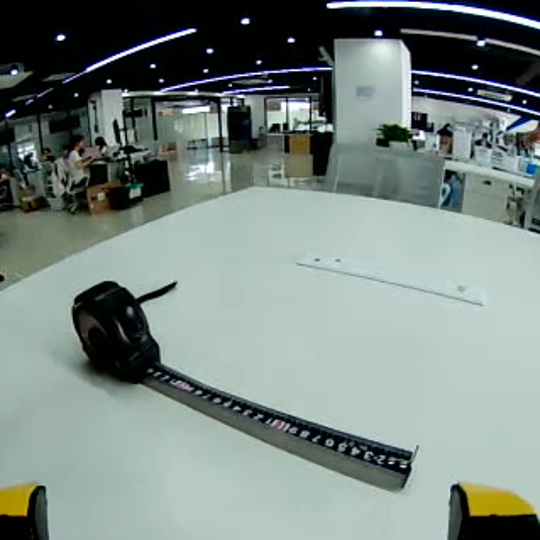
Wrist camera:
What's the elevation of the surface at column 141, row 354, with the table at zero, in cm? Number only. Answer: 2.8
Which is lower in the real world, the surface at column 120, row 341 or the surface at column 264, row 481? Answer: surface at column 264, row 481
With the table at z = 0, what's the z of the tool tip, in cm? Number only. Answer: 9.4
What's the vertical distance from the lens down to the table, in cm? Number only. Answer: 21.1
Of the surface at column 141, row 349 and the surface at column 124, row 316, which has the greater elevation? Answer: surface at column 124, row 316
